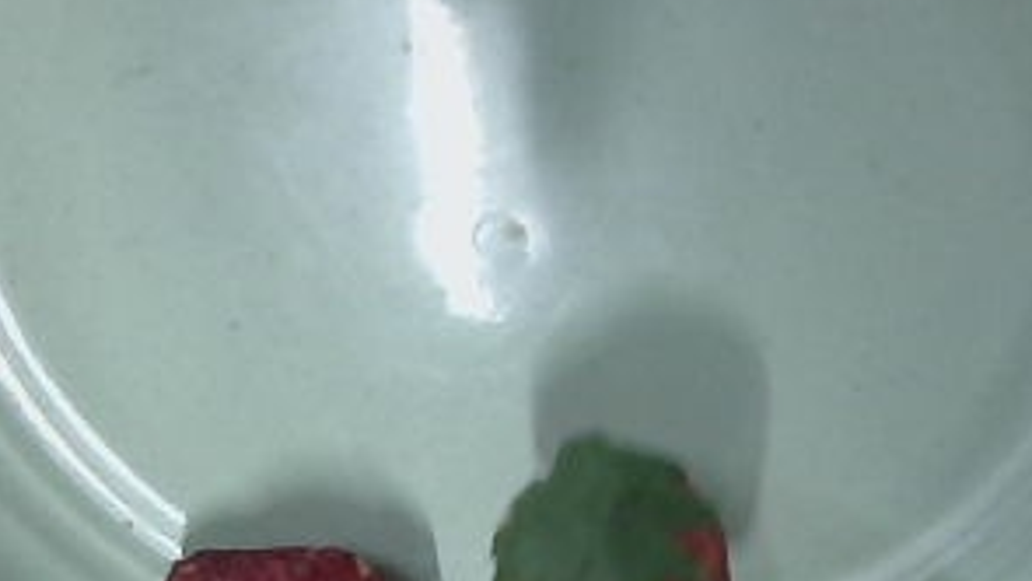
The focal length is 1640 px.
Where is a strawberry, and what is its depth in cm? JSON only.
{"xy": [610, 547], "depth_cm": 20.3}
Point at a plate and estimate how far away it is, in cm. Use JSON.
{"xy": [222, 89], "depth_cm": 18.8}
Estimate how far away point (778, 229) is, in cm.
19.3
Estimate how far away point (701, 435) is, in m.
0.212
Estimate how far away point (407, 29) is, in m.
0.182
